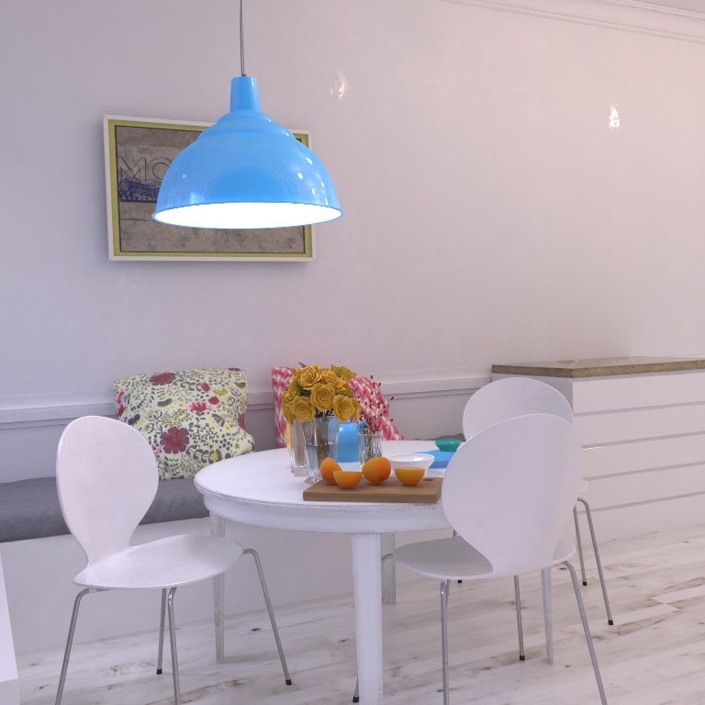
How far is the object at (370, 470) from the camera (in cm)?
214.1
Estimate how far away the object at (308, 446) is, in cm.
248.4
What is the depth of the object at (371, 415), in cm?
258.3
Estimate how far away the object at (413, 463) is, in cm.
241.6
